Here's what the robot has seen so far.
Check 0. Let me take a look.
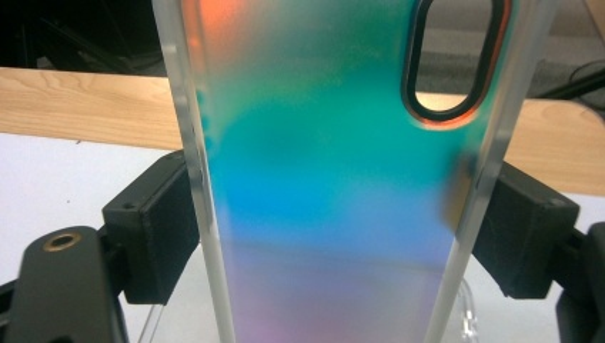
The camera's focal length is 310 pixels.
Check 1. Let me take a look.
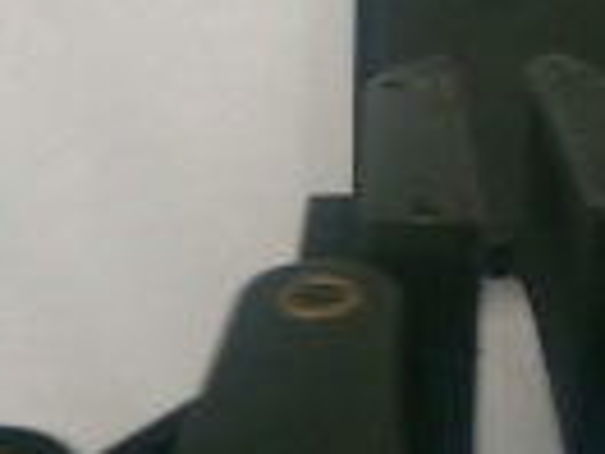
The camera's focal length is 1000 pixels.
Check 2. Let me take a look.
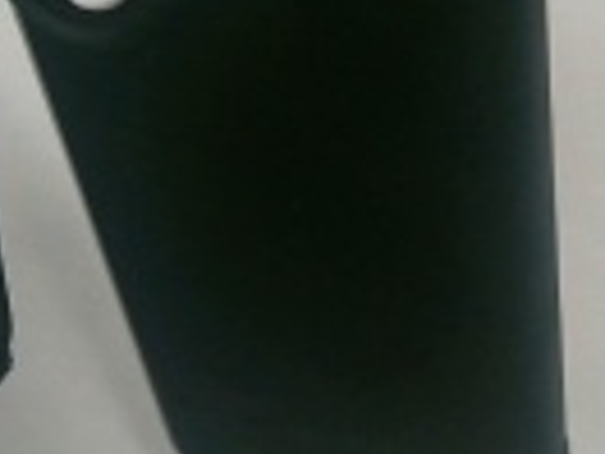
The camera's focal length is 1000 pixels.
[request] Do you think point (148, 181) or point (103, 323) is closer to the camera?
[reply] Point (148, 181).
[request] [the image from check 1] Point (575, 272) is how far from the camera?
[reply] 7.9cm.
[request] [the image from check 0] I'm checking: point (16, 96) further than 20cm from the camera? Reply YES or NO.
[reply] YES.
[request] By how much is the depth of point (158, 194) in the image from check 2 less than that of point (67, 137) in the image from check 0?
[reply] 12.7cm.
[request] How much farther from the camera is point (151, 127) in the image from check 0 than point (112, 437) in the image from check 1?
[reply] 12.2cm.
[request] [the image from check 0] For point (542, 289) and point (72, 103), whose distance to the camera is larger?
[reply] Point (72, 103).
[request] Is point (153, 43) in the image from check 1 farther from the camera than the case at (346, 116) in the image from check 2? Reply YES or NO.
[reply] YES.
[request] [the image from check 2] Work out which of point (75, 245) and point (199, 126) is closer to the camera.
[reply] Point (199, 126).
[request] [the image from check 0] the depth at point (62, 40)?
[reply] 117.9cm.
